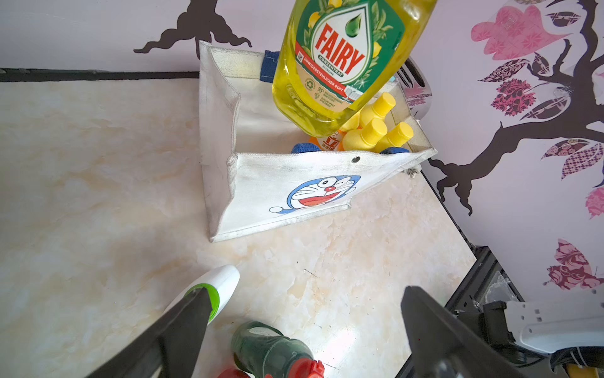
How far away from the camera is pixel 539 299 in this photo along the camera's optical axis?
24.67 inches

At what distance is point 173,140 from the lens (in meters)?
0.41

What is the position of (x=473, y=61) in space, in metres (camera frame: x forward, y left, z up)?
(0.613, -0.493, 0.325)

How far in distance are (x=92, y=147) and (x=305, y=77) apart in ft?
1.26

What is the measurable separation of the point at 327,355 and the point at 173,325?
1.258 feet

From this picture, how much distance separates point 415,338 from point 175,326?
90 mm

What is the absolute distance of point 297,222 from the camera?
44.3 centimetres

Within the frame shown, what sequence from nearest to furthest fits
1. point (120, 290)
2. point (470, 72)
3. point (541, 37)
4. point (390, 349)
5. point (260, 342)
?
point (260, 342), point (120, 290), point (390, 349), point (541, 37), point (470, 72)

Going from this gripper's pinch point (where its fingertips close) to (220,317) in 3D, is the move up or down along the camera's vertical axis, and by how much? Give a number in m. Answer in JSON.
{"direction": "down", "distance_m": 0.146}

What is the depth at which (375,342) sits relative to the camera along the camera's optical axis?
1.343ft

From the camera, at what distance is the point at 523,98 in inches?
21.75

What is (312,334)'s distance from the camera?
369mm

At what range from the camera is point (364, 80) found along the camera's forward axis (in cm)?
17.2

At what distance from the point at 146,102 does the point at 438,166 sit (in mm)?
864

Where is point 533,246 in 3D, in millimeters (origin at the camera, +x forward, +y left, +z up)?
(608, -663, -178)

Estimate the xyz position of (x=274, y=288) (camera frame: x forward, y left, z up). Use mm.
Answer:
(374, 52, -178)

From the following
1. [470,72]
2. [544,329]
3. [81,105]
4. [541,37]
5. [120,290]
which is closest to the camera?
[120,290]

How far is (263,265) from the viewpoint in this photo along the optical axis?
0.38m

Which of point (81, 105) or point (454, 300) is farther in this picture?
point (454, 300)

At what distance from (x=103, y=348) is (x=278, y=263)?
248 mm

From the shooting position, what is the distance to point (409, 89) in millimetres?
498

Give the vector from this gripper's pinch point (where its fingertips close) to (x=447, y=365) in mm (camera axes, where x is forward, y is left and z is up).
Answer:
(-33, -42, -1)

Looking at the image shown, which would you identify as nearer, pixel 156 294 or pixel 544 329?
pixel 156 294

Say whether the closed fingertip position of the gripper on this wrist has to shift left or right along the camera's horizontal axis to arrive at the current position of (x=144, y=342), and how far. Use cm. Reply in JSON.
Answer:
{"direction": "left", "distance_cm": 5.0}

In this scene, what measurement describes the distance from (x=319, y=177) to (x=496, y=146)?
0.65 meters

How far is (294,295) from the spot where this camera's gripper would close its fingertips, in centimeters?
32.2

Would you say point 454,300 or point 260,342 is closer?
point 260,342
